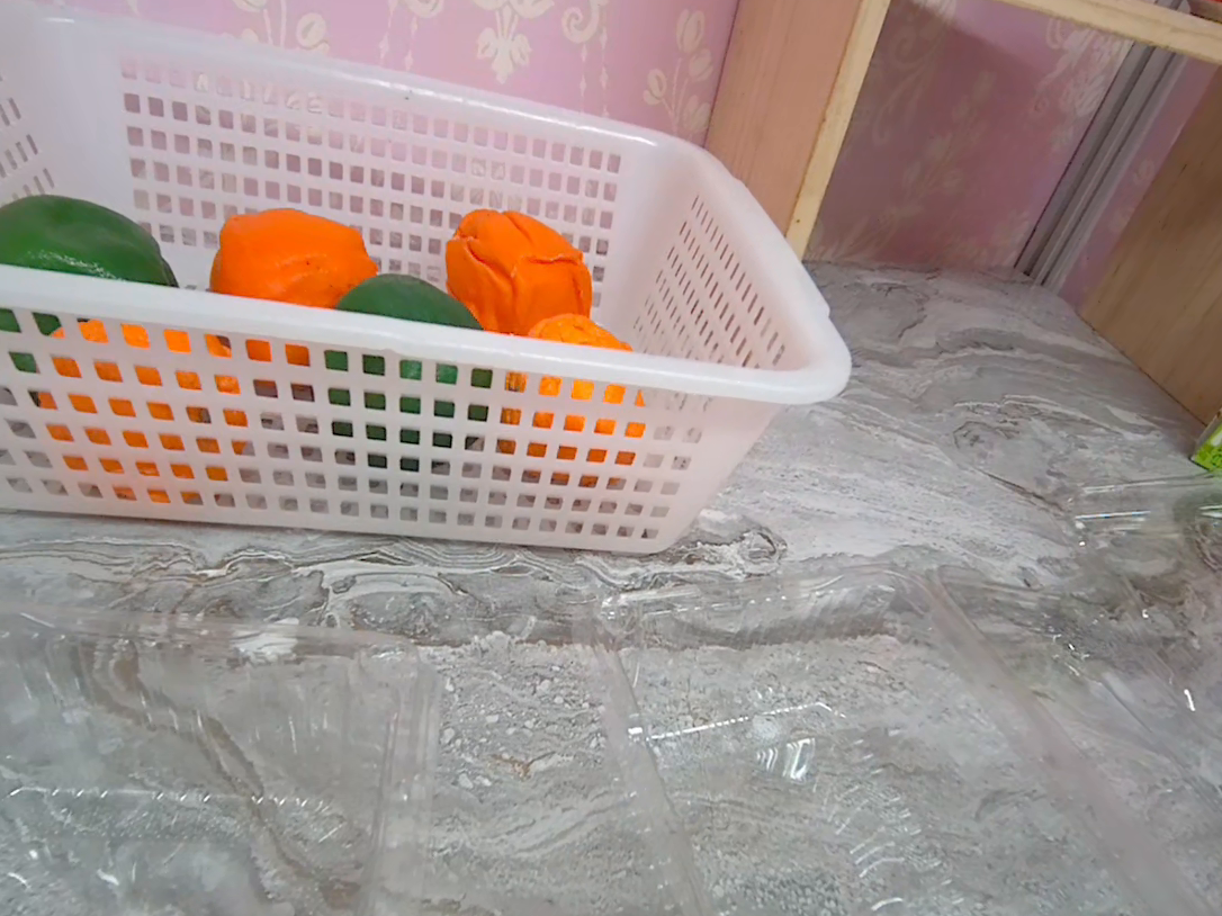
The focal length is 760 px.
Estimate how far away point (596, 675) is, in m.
0.276
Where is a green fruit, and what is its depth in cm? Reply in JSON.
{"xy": [70, 235], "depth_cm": 27.0}
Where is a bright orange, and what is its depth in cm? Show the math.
Location: (520, 277)
Edges: (448, 272), (589, 272)
Size in pixels = 589 − 448 = 141 px
Actual size ≈ 7.0 cm
Depth = focal length × actual size ÷ size in pixels = 760 × 7.0 ÷ 141 = 37.7 cm
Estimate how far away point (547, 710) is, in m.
0.261
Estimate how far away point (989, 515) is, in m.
0.419
